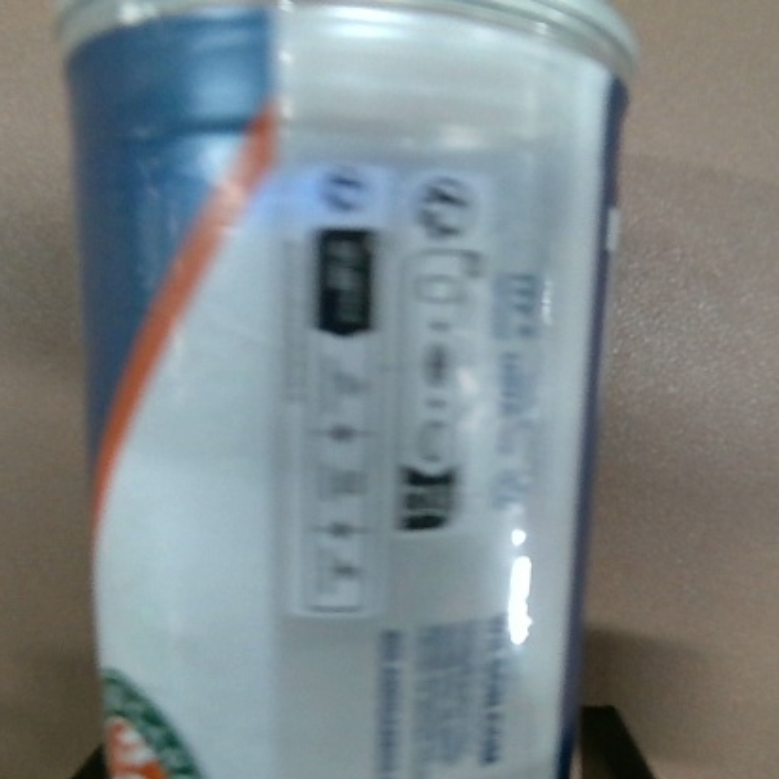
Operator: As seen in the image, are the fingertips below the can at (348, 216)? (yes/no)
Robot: Yes
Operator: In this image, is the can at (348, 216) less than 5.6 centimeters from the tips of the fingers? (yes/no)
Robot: No
